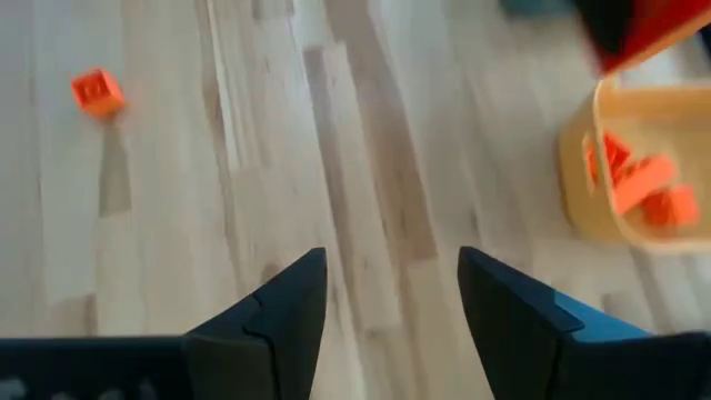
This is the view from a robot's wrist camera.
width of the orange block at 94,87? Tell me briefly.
It measures about 0.037 m.
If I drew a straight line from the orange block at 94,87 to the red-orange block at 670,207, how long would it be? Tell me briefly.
0.534 m or so.
